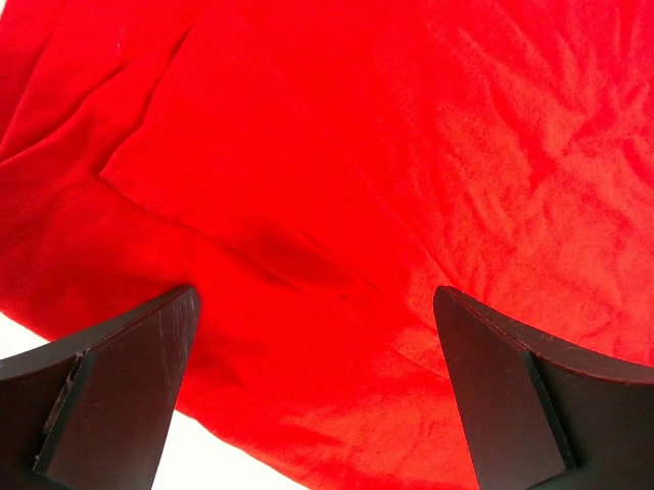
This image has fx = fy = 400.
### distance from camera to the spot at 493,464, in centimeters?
10.0

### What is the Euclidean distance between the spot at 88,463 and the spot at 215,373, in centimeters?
8.0

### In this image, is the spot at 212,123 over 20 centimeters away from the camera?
No.

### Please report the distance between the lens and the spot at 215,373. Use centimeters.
16.3

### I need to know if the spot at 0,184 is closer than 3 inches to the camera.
No.

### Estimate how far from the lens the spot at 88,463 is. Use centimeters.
8.4

